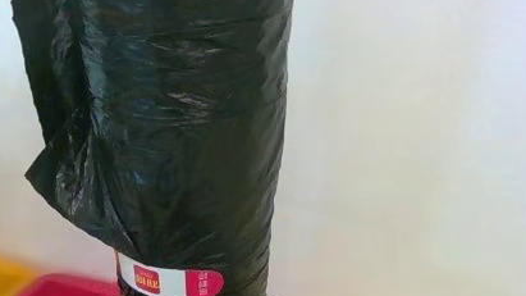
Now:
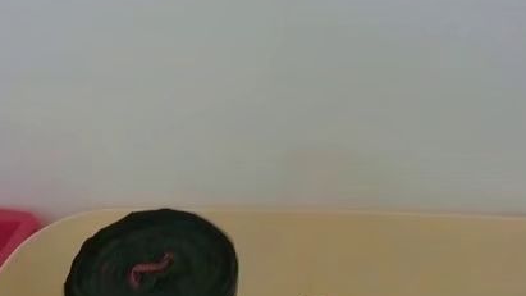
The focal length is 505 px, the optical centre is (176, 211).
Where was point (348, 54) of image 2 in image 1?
out of view
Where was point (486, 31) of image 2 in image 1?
out of view
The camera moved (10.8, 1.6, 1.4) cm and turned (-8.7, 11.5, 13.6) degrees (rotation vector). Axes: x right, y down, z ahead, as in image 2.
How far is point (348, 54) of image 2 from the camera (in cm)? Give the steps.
In image 1: out of view, so can't triangulate
Estimated depth ≈ 23.2 cm
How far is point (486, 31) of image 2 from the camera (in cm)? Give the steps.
In image 1: out of view, so can't triangulate
Estimated depth ≈ 20.9 cm
